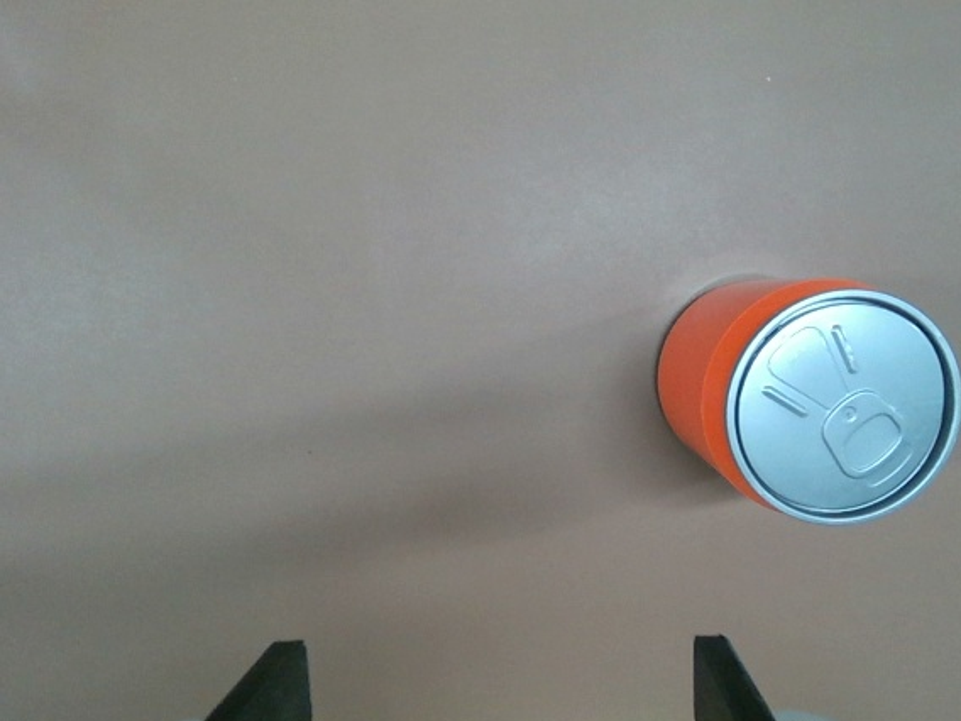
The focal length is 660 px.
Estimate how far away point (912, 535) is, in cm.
66.3
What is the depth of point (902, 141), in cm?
59.5
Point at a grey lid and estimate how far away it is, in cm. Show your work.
Location: (843, 407)
Edges: (759, 492), (930, 320)
Size in the image = √((930 − 759)² + (492 − 320)²) = 243 px
True size ≈ 16.5 cm
Depth = focal length × true size ÷ size in the image = 660 × 16.5 ÷ 243 = 44.8 cm
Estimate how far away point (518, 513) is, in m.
0.653
